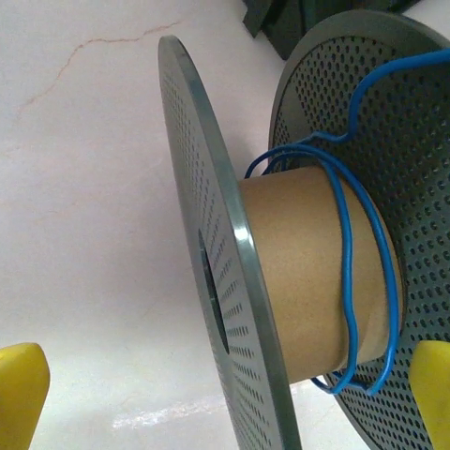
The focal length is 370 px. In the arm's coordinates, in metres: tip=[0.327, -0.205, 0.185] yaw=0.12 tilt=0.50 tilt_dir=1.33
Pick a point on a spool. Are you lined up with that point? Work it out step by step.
Spool: pixel (298, 272)
Spot straight below the gripper: (183, 280)
Gap right in the image ≈ 0.031 m
Gap up in the image ≈ 0.018 m
Image right, in the arm's axes = (cos(yaw), sin(yaw)) = (cos(0.12), sin(0.12)) = (0.993, 0.120)
Image up, in the arm's axes = (-sin(yaw), cos(yaw)) = (-0.120, 0.993)
Move = gap right × image right + gap up × image up = 0.031 × (0.993, 0.120) + 0.018 × (-0.120, 0.993) = (0.029, 0.022) m
New position = tip + move = (0.327, -0.205) + (0.029, 0.022) = (0.356, -0.183) m
Distance to move = √(0.029² + 0.022²) = 0.036 m
Lined up (within 0.02 m)? 0.036 ≥ 0.02, so no
